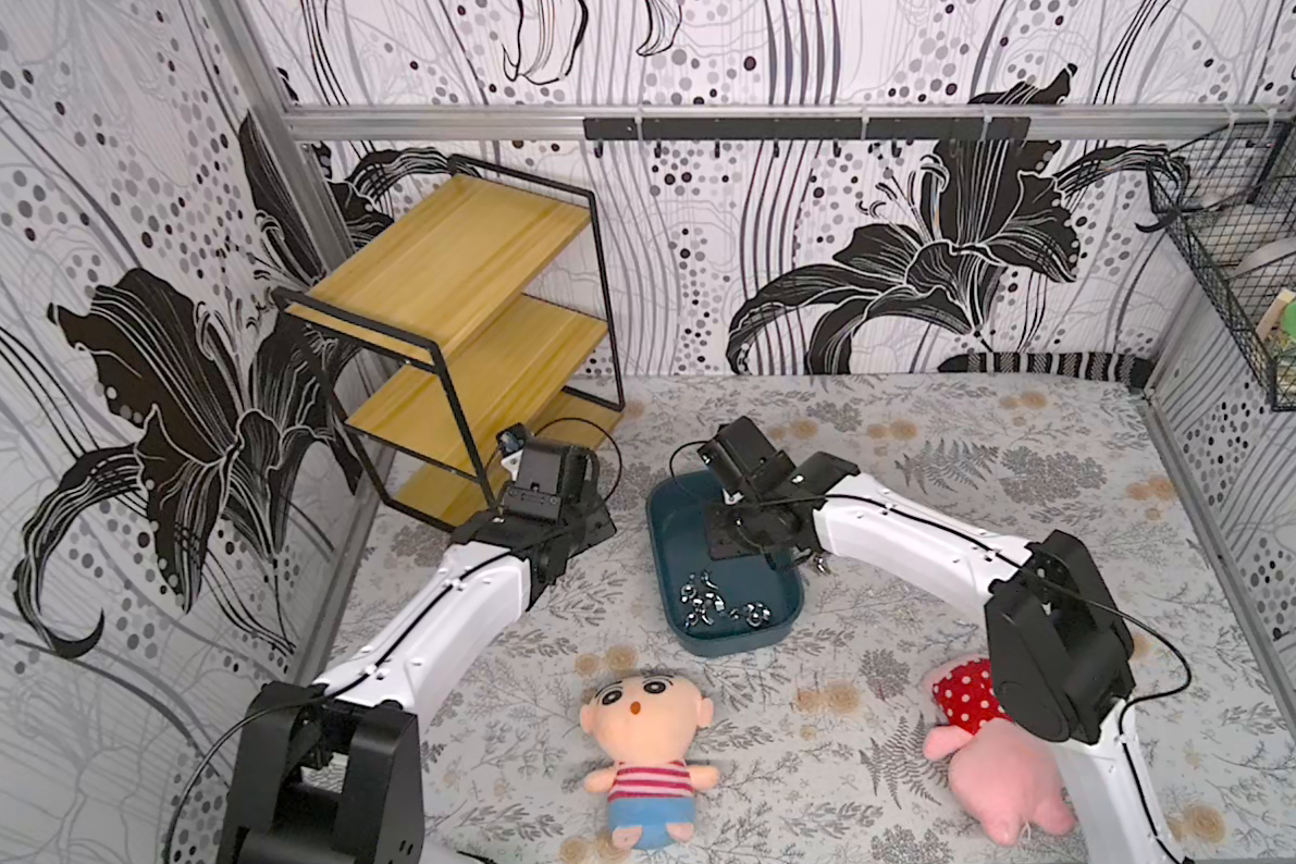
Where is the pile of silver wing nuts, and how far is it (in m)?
(702, 604), 0.979 m
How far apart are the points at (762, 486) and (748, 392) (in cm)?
50.2
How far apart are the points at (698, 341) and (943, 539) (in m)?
0.70
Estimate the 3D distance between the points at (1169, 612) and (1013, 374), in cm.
42.8
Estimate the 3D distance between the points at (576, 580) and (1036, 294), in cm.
77.3
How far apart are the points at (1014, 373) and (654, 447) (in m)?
0.57
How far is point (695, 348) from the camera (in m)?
1.24
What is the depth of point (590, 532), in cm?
82.1
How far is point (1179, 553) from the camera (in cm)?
103.3
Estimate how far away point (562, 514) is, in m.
0.68
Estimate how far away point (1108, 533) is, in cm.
105.7
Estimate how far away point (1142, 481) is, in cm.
111.2
